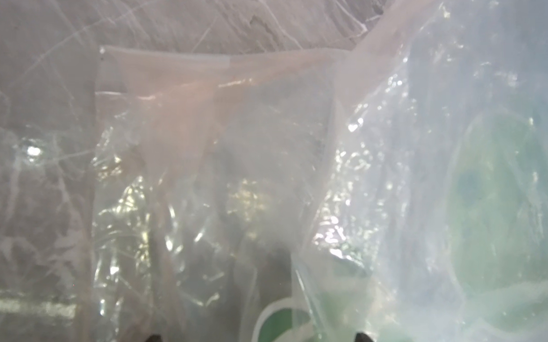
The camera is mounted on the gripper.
[request] Can you tell how far the surface at (x=162, y=229) is from the camera?
[reply] 10.7 cm
[request] Say the depth of the surface at (x=107, y=95).
[reply] 10.6 cm
[request] how far away is the surface at (x=167, y=339) from the camera in this shot
[reply] 10.4 cm
[request] What's the range from the camera to the surface at (x=20, y=6)?
[reply] 10.0 cm
[request] Given 20 cm, is the surface at (x=183, y=296) nearer the camera than that?
[reply] yep
[request] How far away does the surface at (x=17, y=97) sit from the point where this was shot?
[reply] 9.6 cm
[request] How much distance lies between the surface at (x=107, y=95) and the surface at (x=167, y=339), point to point?
[reply] 8.4 cm
